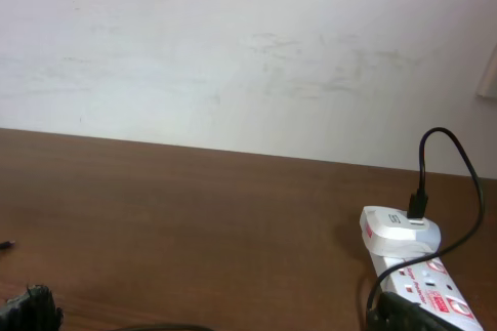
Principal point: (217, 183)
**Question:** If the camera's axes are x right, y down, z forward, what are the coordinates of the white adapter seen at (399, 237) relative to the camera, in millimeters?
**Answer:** 182, 54, 331

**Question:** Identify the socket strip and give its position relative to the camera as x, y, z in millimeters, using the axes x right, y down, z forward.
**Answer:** 192, 93, 311

